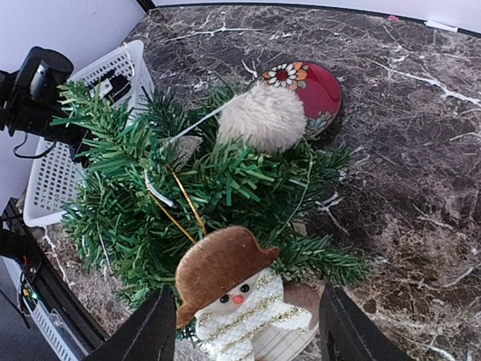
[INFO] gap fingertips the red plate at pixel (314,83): 406 millimetres.
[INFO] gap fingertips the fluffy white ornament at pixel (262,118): 107 millimetres.
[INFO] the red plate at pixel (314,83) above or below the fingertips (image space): Above.
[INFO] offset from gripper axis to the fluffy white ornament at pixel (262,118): 9 millimetres to the right, then 29 millimetres up.
